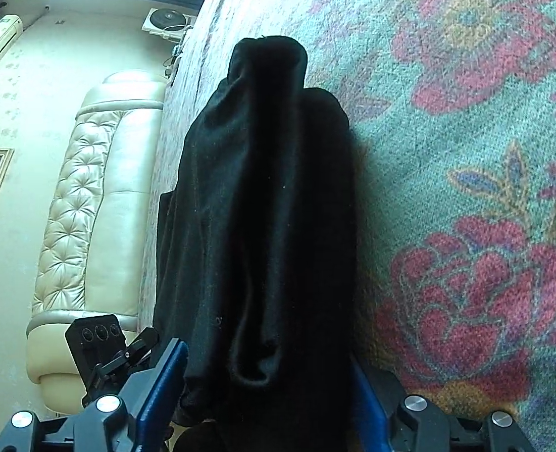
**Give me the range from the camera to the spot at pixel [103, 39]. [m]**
2.26

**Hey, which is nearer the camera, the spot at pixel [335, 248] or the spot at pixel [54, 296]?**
spot at pixel [335, 248]

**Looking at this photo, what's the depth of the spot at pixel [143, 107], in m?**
1.74

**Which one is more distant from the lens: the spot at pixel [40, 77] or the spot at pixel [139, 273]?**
spot at pixel [40, 77]

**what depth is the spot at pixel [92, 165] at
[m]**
1.53

